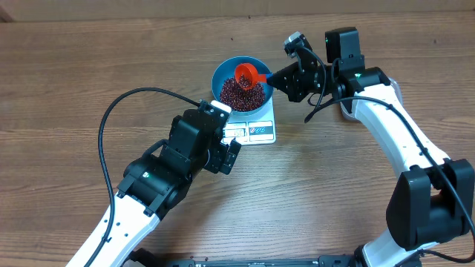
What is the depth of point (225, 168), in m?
0.66
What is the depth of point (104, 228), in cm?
44.1
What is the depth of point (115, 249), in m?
0.43
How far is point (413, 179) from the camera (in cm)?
43.6
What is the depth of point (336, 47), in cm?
64.2
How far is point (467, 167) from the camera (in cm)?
43.9
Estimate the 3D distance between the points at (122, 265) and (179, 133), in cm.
31.9
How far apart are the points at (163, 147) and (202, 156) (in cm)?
6.2
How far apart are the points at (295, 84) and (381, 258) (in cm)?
36.9
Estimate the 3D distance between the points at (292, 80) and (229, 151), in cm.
20.0
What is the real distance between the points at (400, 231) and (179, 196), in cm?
31.9
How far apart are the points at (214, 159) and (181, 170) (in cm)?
13.1
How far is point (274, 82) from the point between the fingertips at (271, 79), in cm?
1.7
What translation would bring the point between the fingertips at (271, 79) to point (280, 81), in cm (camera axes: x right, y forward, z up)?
2.0, -1.1, -0.7
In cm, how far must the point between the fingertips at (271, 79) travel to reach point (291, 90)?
7.2
